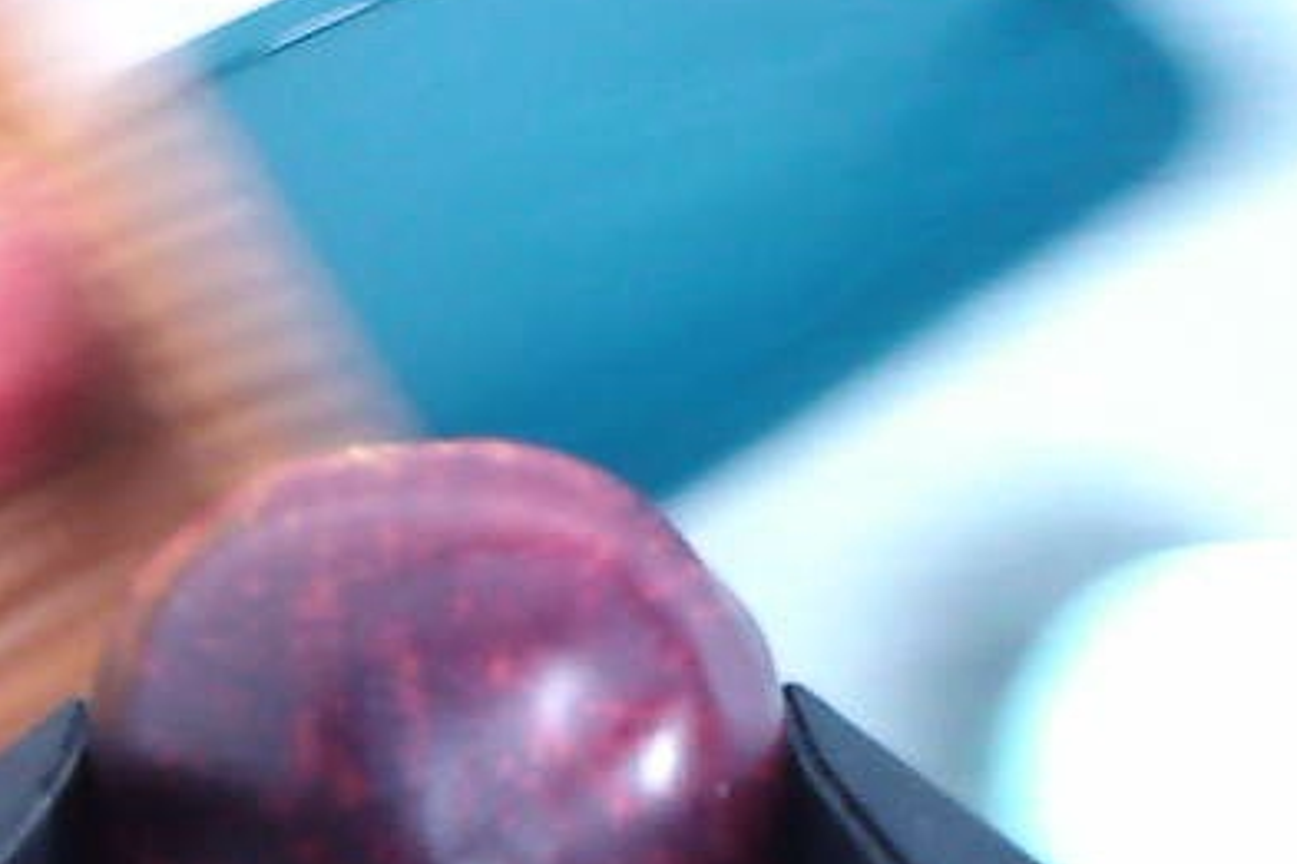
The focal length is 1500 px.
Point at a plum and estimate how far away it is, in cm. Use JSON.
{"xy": [441, 802], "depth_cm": 9.3}
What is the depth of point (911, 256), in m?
0.369
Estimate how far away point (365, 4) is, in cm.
38.0
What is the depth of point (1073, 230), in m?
0.376
